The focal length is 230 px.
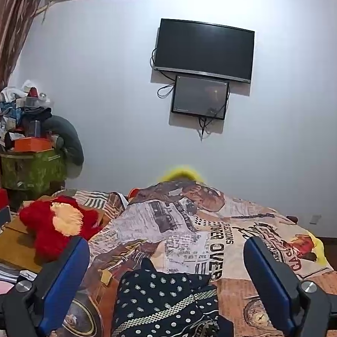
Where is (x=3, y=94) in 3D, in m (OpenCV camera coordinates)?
(-1.374, -0.637, 1.486)

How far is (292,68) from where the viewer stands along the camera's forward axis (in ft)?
5.174

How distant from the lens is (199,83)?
1.613 meters

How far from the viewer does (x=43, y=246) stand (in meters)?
0.549

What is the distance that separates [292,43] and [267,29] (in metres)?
0.250

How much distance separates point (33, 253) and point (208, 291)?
536 millimetres

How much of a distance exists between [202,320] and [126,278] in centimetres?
15.6

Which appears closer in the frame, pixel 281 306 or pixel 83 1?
pixel 281 306

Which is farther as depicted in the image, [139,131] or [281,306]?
[139,131]

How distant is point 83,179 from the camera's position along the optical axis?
187.2cm

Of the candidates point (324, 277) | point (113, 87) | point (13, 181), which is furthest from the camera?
point (113, 87)

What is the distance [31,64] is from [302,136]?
2501 mm

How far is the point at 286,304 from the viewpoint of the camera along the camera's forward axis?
67 millimetres

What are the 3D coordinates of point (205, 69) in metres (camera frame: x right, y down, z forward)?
(0.276, -0.738, 1.583)

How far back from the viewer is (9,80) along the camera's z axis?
167.8 centimetres

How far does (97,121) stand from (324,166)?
78.18 inches

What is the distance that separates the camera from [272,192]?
1.785m

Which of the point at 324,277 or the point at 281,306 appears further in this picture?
the point at 324,277

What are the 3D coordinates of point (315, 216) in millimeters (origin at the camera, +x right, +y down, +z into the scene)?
(1370, 434, 1793)

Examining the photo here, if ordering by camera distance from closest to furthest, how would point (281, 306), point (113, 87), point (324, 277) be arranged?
point (281, 306), point (324, 277), point (113, 87)

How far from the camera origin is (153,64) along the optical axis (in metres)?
1.622

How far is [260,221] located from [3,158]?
68.00 inches

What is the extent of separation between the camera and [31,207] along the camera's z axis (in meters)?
0.634
